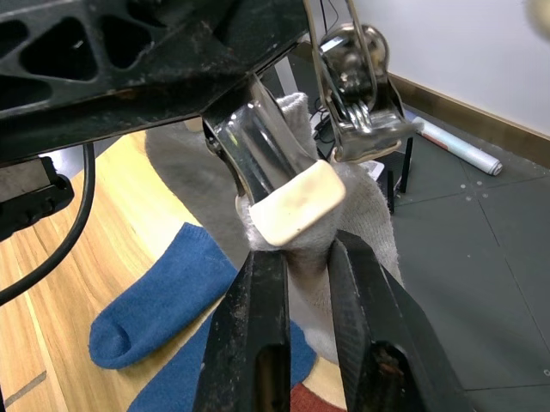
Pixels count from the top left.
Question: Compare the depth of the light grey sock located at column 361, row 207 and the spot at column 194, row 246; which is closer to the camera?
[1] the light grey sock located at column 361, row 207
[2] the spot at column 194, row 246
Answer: 1

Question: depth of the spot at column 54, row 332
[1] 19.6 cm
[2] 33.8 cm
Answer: 2

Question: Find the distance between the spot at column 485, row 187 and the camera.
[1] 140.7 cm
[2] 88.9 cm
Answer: 2

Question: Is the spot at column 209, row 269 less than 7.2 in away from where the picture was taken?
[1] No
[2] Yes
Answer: 1

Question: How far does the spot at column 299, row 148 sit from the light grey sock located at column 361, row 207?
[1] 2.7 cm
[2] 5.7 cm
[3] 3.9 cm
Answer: 3

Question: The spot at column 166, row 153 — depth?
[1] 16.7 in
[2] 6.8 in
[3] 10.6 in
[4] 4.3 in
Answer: 4

